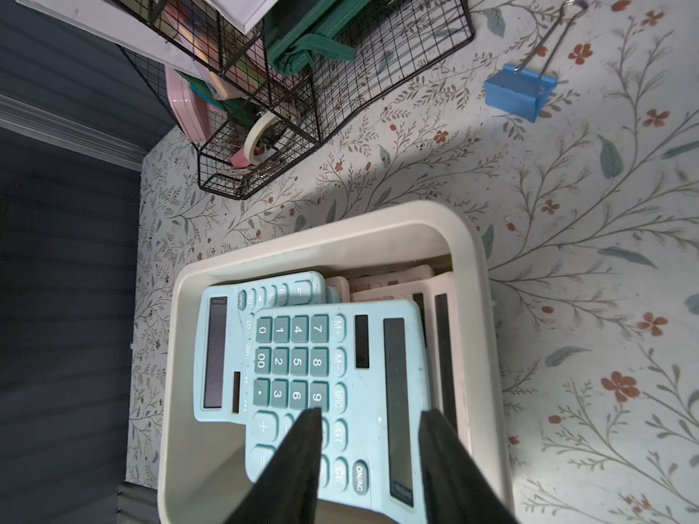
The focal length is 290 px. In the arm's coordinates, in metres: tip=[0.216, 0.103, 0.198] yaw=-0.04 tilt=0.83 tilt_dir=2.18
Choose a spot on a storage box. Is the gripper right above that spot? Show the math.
Storage box: pixel (407, 235)
Going straight down, the gripper lands at: (455, 376)
Error right in the image: about -0.018 m
Error up in the image: about 0.073 m
Image right, in the arm's axes = (cos(yaw), sin(yaw)) = (cos(-0.04), sin(-0.04)) = (0.999, -0.040)
Image up, in the arm's axes = (-sin(yaw), cos(yaw)) = (0.040, 0.999)
Move = error right * image right + error up * image up = -0.018 * (0.999, -0.040) + 0.073 * (0.040, 0.999) = (-0.015, 0.074) m
New position = tip + move = (0.216, 0.103) + (-0.015, 0.074) = (0.201, 0.177) m
Distance to move = sqrt((-0.015)^2 + 0.074^2) = 0.076 m
Lined up (within 0.02 m)? 0.076 >= 0.02, so no
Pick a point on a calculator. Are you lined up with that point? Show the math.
Calculator: pixel (334, 357)
Going straight down, the gripper lands at: (455, 376)
Error right in the image: about -0.082 m
Error up in the image: about 0.004 m
Image right, in the arm's axes = (cos(yaw), sin(yaw)) = (cos(-0.04), sin(-0.04)) = (0.999, -0.040)
Image up, in the arm's axes = (-sin(yaw), cos(yaw)) = (0.040, 0.999)
Move = error right * image right + error up * image up = -0.082 * (0.999, -0.040) + 0.004 * (0.040, 0.999) = (-0.082, 0.007) m
New position = tip + move = (0.216, 0.103) + (-0.082, 0.007) = (0.134, 0.110) m
Distance to move = sqrt((-0.082)^2 + 0.007^2) = 0.082 m
Lined up (within 0.02 m)? 0.082 >= 0.02, so no
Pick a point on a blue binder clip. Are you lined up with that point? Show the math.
Blue binder clip: pixel (518, 90)
Going straight down, the gripper lands at: (455, 376)
Error right in the image: about 0.035 m
Error up in the image: about 0.208 m
Image right, in the arm's axes = (cos(yaw), sin(yaw)) = (cos(-0.04), sin(-0.04)) = (0.999, -0.040)
Image up, in the arm's axes = (-sin(yaw), cos(yaw)) = (0.040, 0.999)
Move = error right * image right + error up * image up = 0.035 * (0.999, -0.040) + 0.208 * (0.040, 0.999) = (0.043, 0.206) m
New position = tip + move = (0.216, 0.103) + (0.043, 0.206) = (0.259, 0.309) m
Distance to move = sqrt(0.043^2 + 0.206^2) = 0.210 m
Lined up (within 0.02 m)? 0.210 >= 0.02, so no
